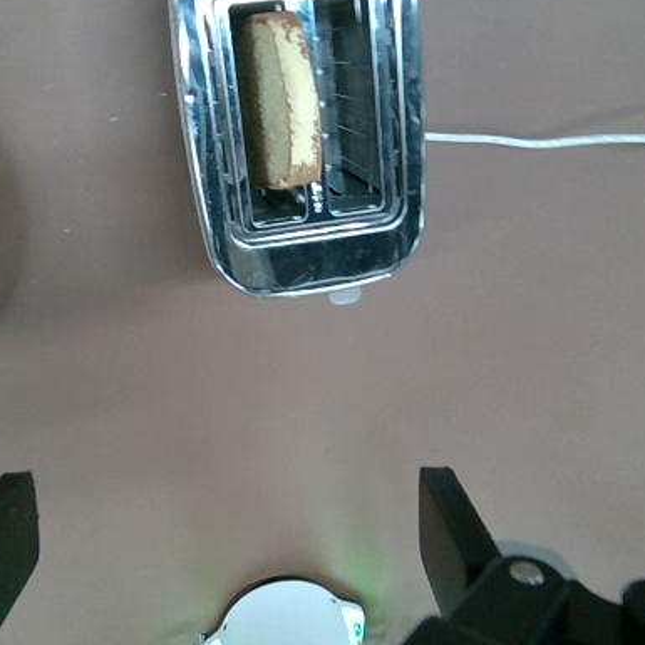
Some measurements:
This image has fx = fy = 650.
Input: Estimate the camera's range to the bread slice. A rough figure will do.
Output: 37 cm
